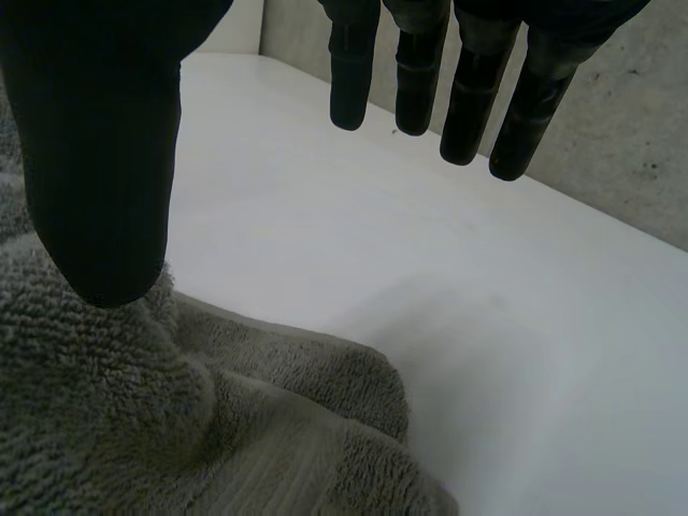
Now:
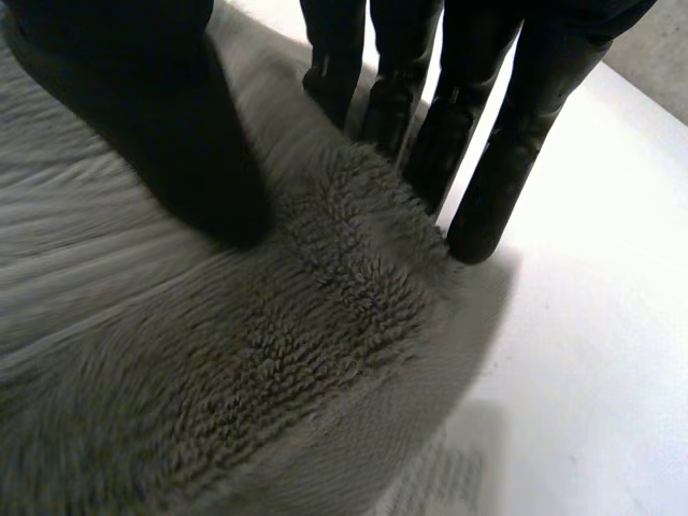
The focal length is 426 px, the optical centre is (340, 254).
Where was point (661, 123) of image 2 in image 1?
[587, 221]
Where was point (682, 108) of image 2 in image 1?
[601, 202]
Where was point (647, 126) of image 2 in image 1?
[574, 230]
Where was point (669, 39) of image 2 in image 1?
[570, 152]
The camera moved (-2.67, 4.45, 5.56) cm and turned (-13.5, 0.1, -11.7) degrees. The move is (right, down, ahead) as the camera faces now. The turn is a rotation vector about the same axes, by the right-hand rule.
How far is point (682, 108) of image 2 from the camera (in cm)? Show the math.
Same point in image 1: (601, 202)
Lens distortion: small
Corrected for the turn = (601, 202) rotated by (13.5, -0.1, 11.7) degrees = (627, 154)
Parallax in x = 627 − 682 = -55 px
Pixels from centre = 627 − 340 = 287 px
Depth = (focal length × move right − pixels from centre × move ahead) ÷ parallax = (426 × (-2.67) − 287 × 5.56) ÷ (-55) = (-1137.42 − 1595.72) ÷ (-55) = -2733.14 ÷ (-55) = 49.7 cm
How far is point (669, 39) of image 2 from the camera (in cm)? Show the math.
Same point in image 1: (570, 152)
Lens distortion: small
Corrected for the turn = (570, 152) rotated by (13.5, -0.1, 11.7) degrees = (614, 93)
Parallax in x = 614 − 669 = -55 px
Pixels from centre = 614 − 340 = 274 px
Depth = (focal length × move right − pixels from centre × move ahead) ÷ parallax = (426 × (-2.67) − 274 × 5.56) ÷ (-55) = (-1137.42 − 1523.44) ÷ (-55) = -2660.86 ÷ (-55) = 48.4 cm
